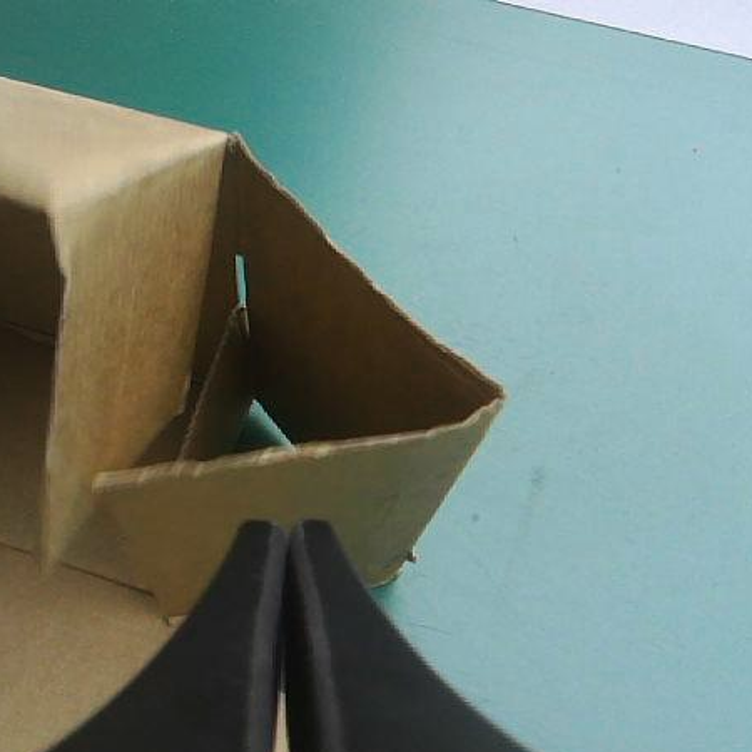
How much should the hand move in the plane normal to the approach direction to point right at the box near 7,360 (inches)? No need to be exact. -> 5 inches left / 3 inches down
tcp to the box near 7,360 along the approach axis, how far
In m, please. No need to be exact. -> 0.27 metres
